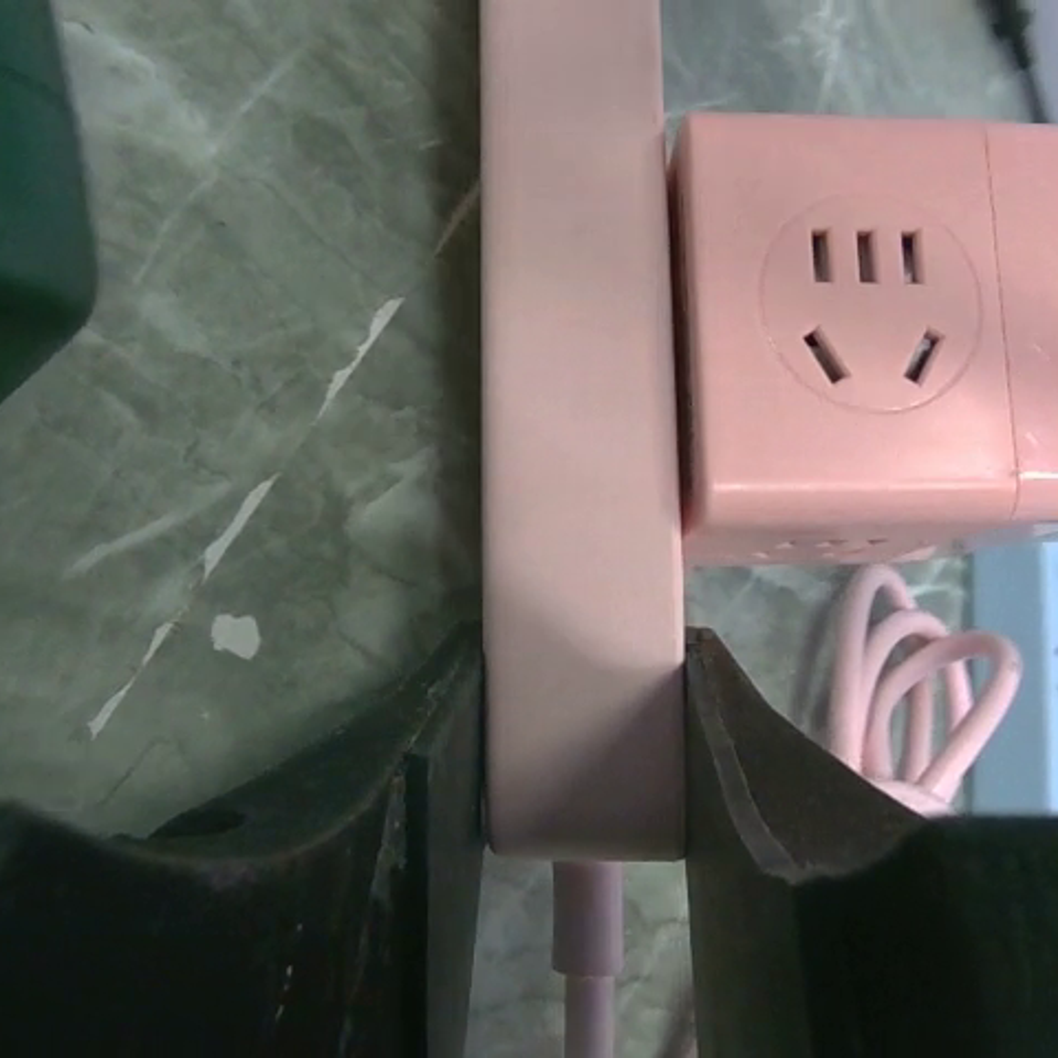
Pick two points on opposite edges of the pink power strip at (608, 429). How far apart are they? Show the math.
Real size ≈ 2.6 cm
Endpoints: (484, 431), (676, 429)
Apparent size = √((676 - 484)² + (431 - 429)²) = 192 px
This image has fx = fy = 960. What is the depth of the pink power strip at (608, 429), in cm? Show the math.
Depth = focal length · real size / apparent size = 960 · 2.6 / 192 = 13.0 cm
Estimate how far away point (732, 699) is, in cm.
11.0
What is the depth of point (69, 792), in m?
0.111
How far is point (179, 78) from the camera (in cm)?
13.4
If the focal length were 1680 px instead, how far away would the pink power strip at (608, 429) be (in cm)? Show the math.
Depth = focal length · real size / apparent size = 1680 · 2.6 / 192 = 22.8 cm
